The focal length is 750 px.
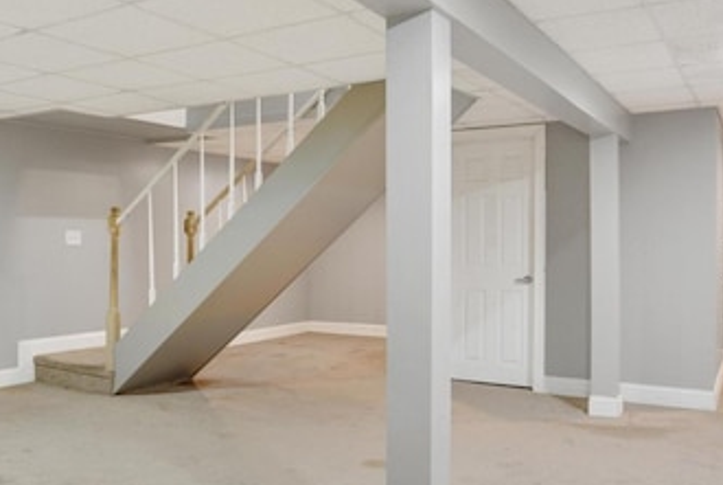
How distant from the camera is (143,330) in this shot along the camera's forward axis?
5.75 meters

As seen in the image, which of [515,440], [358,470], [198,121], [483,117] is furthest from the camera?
[198,121]

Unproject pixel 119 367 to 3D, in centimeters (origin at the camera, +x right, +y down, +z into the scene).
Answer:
(-198, 102, 591)

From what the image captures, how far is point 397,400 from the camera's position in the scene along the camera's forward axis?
106 inches

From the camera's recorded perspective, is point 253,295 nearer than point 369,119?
No

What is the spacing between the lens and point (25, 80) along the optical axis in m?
4.53

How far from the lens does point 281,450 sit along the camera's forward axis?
14.8 ft

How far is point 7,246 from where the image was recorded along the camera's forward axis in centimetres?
618

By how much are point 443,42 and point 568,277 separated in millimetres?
4091

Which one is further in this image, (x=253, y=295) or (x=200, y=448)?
(x=253, y=295)

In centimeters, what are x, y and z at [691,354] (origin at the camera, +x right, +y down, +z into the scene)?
(242, 83, 610)

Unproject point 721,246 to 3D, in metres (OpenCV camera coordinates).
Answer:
(2.88, 0.03, 6.68)

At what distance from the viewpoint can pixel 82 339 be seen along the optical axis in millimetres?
6895

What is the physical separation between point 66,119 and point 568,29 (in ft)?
14.3

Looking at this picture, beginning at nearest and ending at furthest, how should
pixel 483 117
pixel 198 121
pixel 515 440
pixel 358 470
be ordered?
pixel 358 470
pixel 515 440
pixel 483 117
pixel 198 121

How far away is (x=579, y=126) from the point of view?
523 centimetres

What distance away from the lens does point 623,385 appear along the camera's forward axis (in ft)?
20.7

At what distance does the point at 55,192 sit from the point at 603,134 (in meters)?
4.63

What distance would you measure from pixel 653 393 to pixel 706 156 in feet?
6.00

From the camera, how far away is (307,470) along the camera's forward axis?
414cm

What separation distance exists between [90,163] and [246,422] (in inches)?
129

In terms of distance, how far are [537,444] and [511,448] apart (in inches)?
8.8
